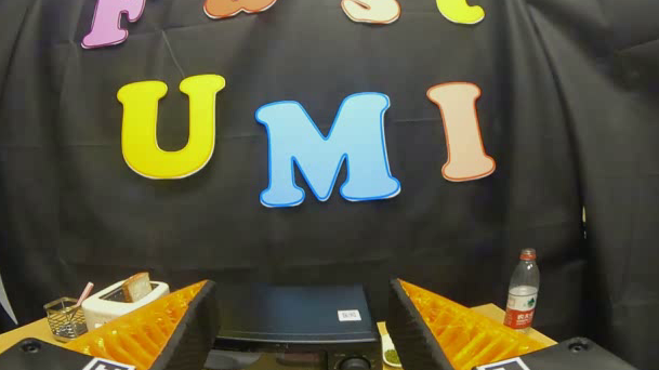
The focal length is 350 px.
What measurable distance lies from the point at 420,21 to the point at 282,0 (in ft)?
1.293

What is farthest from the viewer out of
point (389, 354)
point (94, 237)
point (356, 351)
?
point (94, 237)

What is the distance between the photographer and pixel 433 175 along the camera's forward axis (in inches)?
32.54

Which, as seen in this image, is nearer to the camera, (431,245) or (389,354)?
(389,354)

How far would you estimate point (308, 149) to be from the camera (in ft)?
2.645

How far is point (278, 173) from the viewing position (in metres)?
0.798

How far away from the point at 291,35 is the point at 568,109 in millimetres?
783

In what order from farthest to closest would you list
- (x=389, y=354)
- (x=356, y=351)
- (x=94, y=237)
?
(x=94, y=237) → (x=389, y=354) → (x=356, y=351)

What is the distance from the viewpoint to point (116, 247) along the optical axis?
2.471ft

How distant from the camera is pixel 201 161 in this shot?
2.580 ft

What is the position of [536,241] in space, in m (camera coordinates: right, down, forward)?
(0.543, 0.191, 0.793)

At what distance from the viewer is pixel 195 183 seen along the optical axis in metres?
0.781

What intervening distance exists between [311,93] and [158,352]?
792 mm

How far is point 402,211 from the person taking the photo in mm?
817

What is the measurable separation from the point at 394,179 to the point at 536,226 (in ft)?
1.376

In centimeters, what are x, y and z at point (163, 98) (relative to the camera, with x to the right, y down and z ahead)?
(-41.9, -23.9, 78.5)

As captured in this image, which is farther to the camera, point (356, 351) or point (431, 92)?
point (431, 92)

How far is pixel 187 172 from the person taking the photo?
0.782 metres

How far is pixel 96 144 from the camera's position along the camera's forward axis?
2.488 feet

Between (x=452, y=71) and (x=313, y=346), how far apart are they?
2.672ft

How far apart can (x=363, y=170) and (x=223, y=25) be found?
1.887ft

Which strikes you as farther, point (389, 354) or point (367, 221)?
point (367, 221)

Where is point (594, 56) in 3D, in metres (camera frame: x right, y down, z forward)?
(0.722, -0.353, 0.662)
